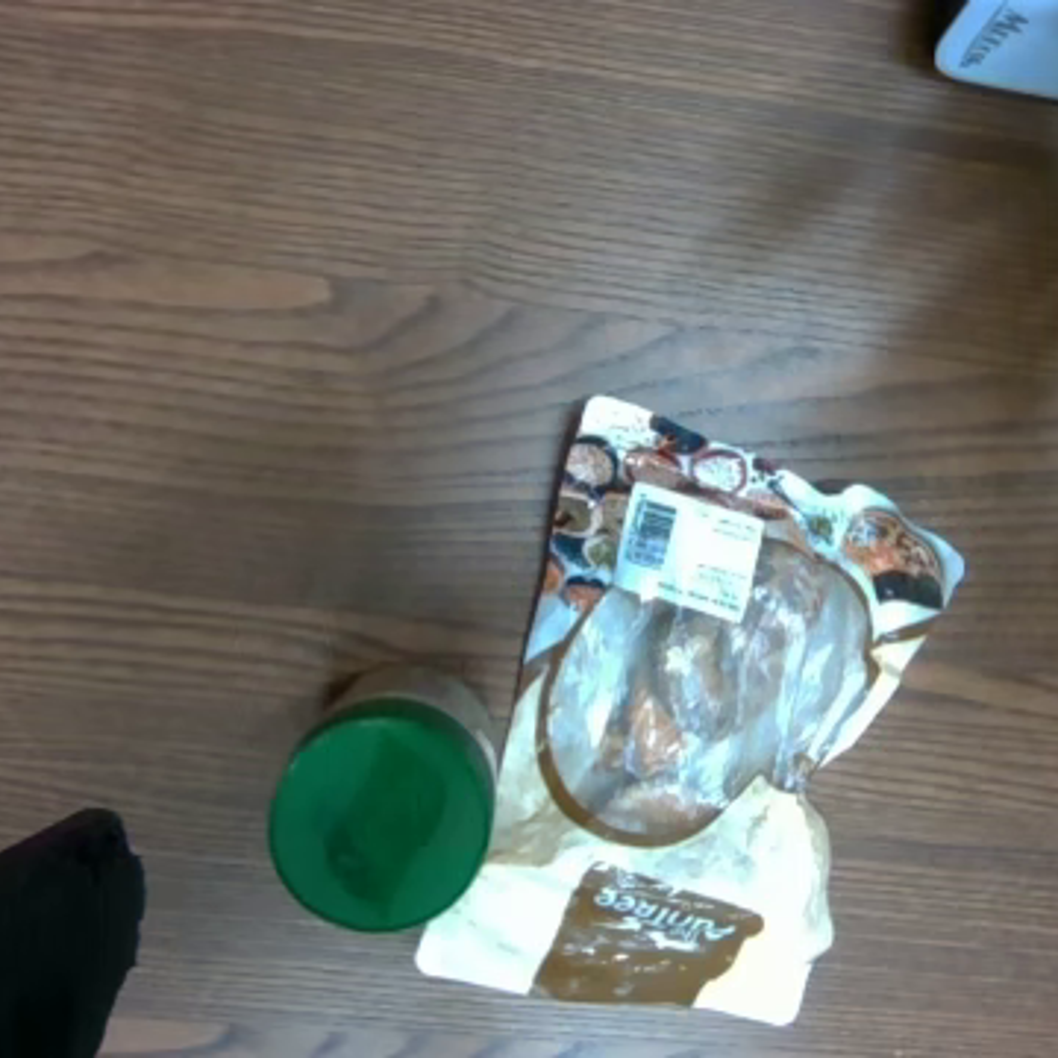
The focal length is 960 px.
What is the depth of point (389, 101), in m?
0.353
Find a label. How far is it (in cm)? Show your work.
Location: (695, 542)
Edge pixels: (623, 533), (752, 572)
Size in the image = √((752 − 623)² + (572 − 533)²) = 135 px
True size ≈ 4.8 cm
Depth = focal length × true size / size in the image = 960 × 4.8 / 135 = 34.1 cm
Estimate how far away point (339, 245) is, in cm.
35.3
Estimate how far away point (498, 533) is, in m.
0.364
